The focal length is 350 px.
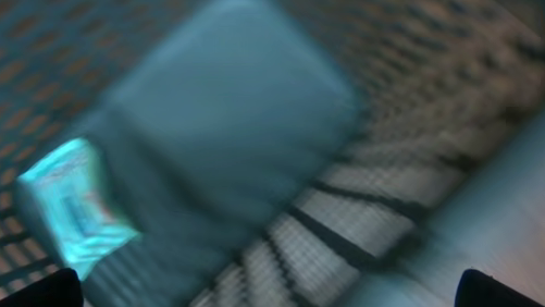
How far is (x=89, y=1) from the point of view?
279 millimetres

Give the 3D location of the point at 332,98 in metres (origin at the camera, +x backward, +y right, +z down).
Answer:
(-0.402, 0.067, -0.062)

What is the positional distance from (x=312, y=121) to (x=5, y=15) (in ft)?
0.932

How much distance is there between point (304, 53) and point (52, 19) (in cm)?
24.8

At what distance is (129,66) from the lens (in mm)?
378

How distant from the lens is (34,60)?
281mm

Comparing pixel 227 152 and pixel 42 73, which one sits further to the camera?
pixel 227 152

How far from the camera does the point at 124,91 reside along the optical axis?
388 millimetres

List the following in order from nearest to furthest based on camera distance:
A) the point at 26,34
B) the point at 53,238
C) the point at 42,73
the point at 26,34 → the point at 42,73 → the point at 53,238

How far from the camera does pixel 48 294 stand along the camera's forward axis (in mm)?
78

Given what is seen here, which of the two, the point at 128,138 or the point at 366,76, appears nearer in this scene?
the point at 366,76

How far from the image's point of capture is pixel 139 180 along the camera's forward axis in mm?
384

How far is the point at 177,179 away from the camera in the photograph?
0.388 meters

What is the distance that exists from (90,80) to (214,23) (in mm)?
150

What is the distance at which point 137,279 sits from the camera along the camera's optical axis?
373 mm

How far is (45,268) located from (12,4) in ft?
0.818

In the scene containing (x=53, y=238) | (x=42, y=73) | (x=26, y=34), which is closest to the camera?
(x=26, y=34)

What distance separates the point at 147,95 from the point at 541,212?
19.00 inches

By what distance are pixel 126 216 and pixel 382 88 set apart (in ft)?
0.970

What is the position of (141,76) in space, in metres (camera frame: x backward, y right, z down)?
(-0.392, -0.146, -0.085)

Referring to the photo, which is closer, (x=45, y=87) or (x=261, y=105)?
(x=45, y=87)

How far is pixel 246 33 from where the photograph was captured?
0.410 m

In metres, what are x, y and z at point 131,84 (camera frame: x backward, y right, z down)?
(-0.389, -0.157, -0.076)
